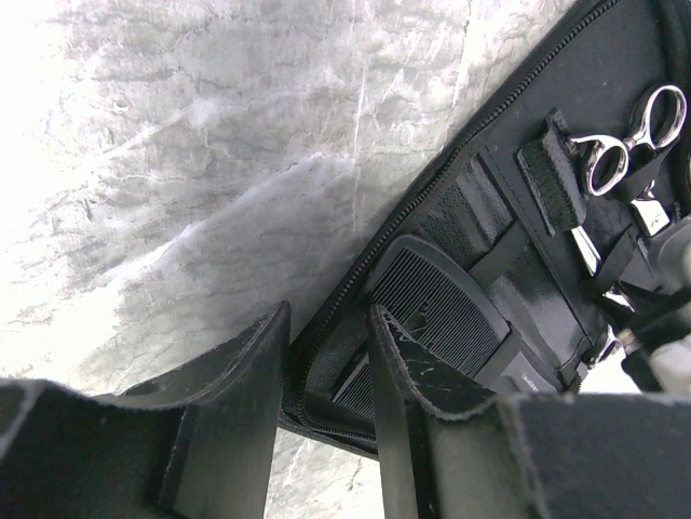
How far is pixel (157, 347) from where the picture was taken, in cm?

Somewhere near 13.6 centimetres.

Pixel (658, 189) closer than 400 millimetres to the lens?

yes

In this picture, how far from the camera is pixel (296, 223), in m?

The depth is 0.138 metres.

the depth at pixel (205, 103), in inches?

I'd estimate 4.3 inches.

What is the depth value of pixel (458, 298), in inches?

6.9 inches, roughly.

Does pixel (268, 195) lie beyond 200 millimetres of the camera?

no

